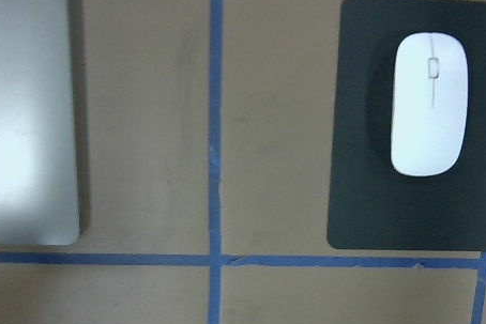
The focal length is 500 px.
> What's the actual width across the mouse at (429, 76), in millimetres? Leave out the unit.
58
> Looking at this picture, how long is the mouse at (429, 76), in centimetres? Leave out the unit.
11.0
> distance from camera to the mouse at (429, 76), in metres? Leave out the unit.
0.372
